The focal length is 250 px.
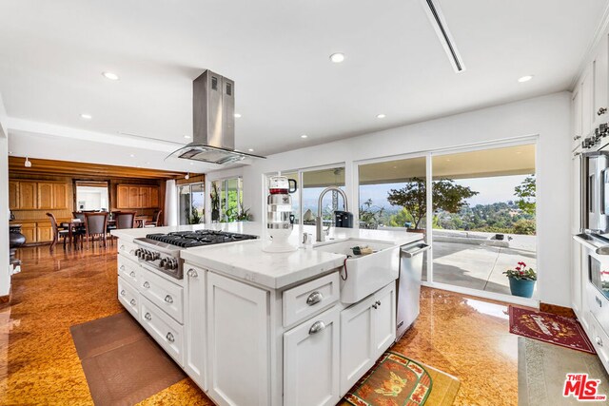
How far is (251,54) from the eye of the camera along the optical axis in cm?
202

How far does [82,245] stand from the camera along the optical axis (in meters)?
6.64

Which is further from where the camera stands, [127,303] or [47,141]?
[47,141]

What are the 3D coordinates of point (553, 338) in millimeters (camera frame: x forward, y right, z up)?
(2145, 2131, -1165)

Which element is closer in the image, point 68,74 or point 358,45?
point 358,45

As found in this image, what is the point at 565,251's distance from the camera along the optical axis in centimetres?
263

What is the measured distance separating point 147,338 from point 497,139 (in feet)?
13.8

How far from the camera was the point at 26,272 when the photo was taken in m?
4.18

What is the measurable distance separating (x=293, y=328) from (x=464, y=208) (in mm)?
3238

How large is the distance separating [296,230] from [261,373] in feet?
5.10

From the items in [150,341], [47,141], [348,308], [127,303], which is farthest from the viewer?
[47,141]

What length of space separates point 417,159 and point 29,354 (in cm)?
458

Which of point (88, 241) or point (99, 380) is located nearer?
point (99, 380)

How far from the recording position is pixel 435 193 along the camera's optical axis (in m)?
3.61

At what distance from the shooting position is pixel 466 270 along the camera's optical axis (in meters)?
3.69

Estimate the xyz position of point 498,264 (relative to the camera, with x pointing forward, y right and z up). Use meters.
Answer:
(3.37, 2.60, -0.83)

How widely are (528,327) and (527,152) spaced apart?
1963mm

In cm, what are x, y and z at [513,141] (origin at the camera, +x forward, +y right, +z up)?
(299, 249, 74)

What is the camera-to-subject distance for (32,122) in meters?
3.47

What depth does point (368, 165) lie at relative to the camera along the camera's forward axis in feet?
14.3

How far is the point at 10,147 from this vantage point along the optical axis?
4297 millimetres

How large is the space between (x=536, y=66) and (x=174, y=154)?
327cm

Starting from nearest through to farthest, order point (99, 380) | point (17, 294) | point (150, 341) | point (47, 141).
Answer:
point (99, 380) → point (150, 341) → point (17, 294) → point (47, 141)
